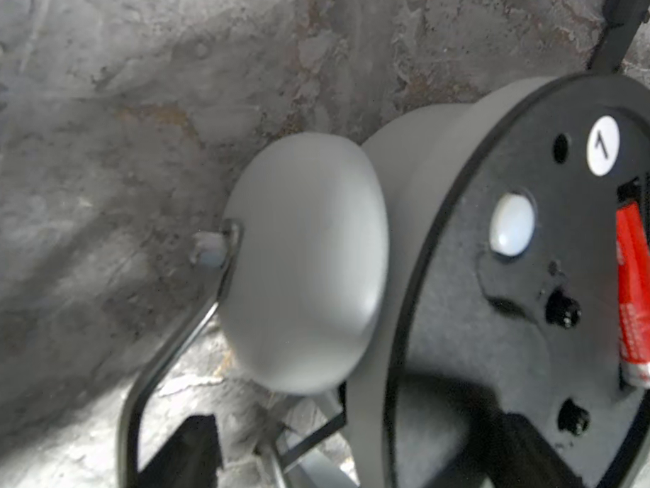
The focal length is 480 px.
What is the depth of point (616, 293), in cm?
11.6
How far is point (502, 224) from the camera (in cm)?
9.2
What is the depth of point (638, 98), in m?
0.112
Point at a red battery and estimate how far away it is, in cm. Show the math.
Pixel: (647, 363)
Endpoints: (641, 219), (647, 387)
Size in pixels = sqrt((647 - 641)^2 + (387 - 219)^2) = 168 px
True size: about 4.0 cm
Distance from the camera = focal length * true size / size in pixels = 480 * 4.0 / 168 = 11.4 cm
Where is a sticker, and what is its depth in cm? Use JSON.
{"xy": [604, 135], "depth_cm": 10.8}
